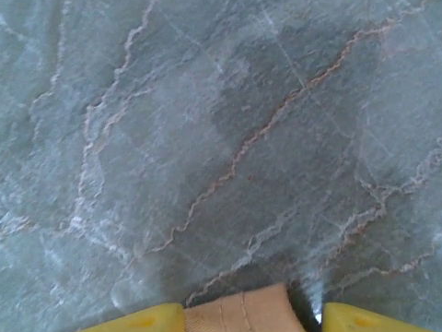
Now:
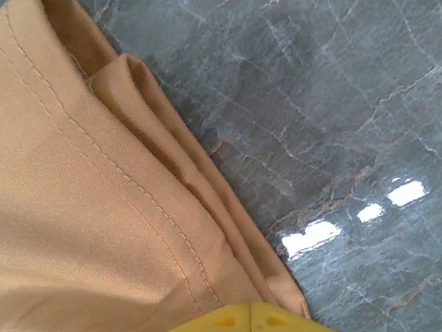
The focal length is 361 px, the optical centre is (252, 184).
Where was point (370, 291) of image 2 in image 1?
out of view
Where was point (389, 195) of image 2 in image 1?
out of view
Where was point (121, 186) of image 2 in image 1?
out of view
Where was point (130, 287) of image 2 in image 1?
out of view
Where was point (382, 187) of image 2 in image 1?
out of view
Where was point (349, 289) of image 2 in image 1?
out of view
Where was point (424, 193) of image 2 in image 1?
out of view
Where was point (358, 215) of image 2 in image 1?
out of view
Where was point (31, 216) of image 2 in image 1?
out of view
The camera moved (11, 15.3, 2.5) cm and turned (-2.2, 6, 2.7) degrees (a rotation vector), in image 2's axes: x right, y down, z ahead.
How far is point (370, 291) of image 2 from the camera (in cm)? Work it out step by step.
Same point in image 1: out of view, so can't triangulate
Depth ≈ 12.6 cm
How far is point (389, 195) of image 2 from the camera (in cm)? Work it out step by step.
Same point in image 1: out of view, so can't triangulate
Depth ≈ 11.4 cm
